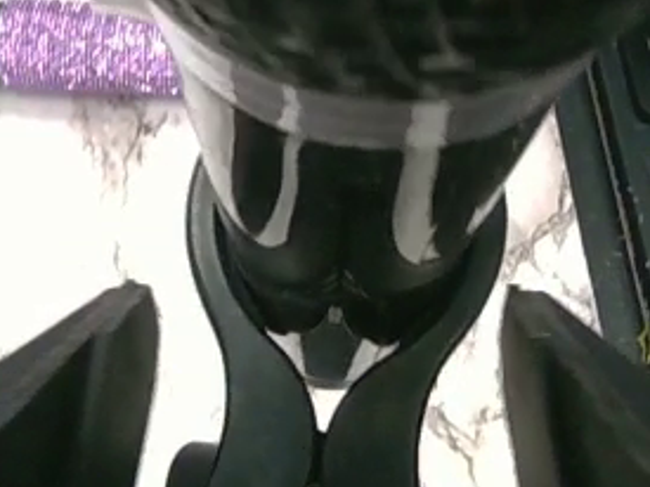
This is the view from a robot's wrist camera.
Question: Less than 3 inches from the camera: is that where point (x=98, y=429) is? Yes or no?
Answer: No

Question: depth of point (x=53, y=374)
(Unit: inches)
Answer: Approx. 4.1 inches

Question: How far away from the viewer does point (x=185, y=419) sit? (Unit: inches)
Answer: Approx. 14.3 inches

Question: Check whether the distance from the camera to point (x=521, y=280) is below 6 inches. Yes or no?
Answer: No

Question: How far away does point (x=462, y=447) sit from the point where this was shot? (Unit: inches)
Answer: Approx. 14.2 inches

